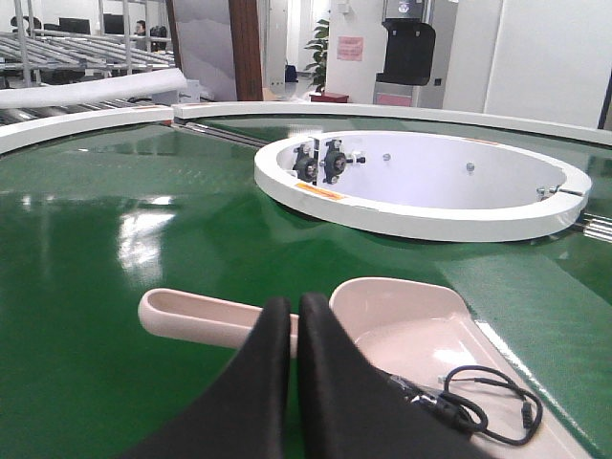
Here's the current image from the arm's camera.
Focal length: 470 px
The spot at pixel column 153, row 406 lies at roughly 33.0 cm from the camera.
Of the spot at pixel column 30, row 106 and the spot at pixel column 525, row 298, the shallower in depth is the spot at pixel column 525, row 298.
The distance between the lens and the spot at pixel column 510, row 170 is 102.5 cm.
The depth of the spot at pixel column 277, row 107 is 160.7 cm.
